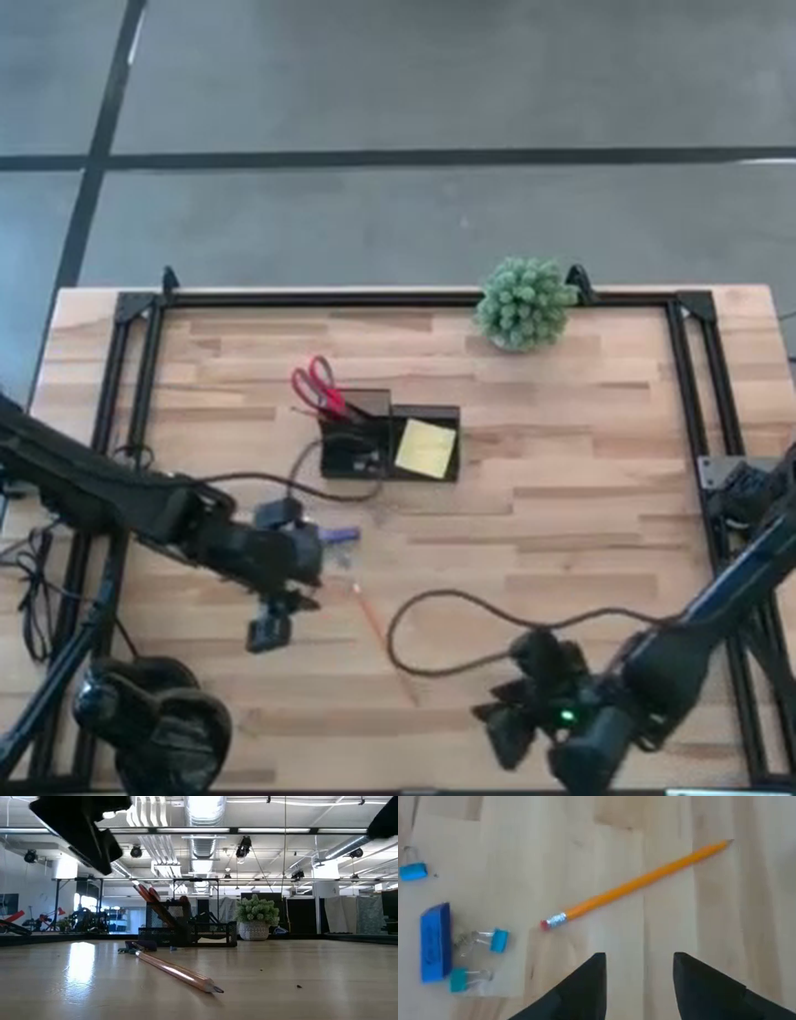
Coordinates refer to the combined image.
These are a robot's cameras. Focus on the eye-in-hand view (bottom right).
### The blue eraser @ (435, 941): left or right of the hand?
Left.

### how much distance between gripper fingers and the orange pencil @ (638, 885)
13.0 centimeters.

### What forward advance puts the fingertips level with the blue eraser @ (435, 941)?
Around 6.5 centimeters to go.

